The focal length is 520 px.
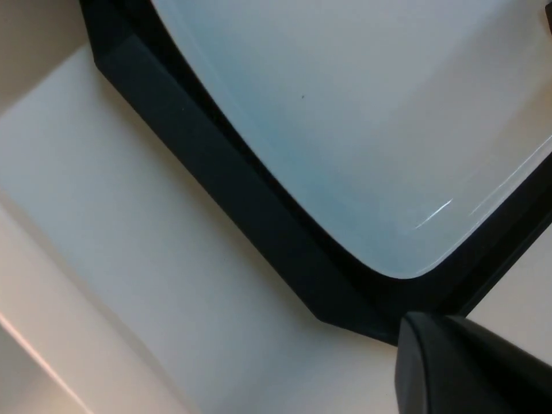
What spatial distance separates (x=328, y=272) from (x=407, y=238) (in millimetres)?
58

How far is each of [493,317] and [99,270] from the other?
233mm

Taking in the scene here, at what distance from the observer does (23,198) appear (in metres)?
0.250

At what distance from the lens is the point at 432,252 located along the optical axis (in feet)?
1.016

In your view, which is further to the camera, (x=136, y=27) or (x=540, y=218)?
(x=540, y=218)

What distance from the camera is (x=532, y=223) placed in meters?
0.329

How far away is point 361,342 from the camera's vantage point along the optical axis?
0.982 ft

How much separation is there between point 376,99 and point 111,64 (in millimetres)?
147

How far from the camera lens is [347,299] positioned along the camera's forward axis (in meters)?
0.280

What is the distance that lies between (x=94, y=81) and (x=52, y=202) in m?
0.065

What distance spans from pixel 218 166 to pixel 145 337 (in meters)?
0.097

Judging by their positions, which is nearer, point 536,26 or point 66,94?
point 66,94

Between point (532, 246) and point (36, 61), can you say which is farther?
point (532, 246)

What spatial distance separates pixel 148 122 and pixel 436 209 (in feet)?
0.566

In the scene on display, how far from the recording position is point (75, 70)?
0.842 feet

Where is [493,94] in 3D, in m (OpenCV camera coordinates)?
(0.131, -0.068, 0.324)

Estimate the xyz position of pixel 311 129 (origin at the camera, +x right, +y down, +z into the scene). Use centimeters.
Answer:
(2.0, -4.3, 29.0)

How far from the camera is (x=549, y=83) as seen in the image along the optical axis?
1.099 ft

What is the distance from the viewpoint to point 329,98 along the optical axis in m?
0.294

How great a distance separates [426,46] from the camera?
311 mm

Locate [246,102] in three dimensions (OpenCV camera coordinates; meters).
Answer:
(-0.016, -0.057, 0.280)
